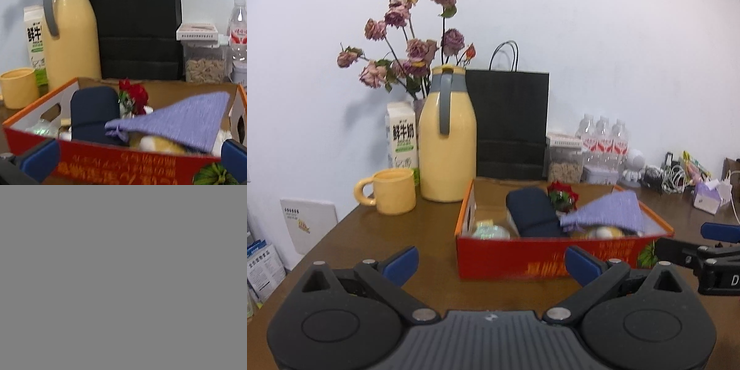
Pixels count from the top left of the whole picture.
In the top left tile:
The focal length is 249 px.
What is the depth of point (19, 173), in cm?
7.3
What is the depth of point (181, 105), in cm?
30.1
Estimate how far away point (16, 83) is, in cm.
51.1
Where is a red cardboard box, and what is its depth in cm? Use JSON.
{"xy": [128, 174], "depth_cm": 26.2}
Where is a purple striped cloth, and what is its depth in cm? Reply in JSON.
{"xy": [181, 121], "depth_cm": 27.4}
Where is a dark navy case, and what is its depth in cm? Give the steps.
Pixel: (93, 111)
Endpoints: (71, 118), (119, 115)
Apparent size = sqrt((119 - 71)^2 + (118 - 115)^2) = 48 px
Real size: about 7.0 cm
Distance = focal length * real size / apparent size = 249 * 7.0 / 48 = 36.3 cm
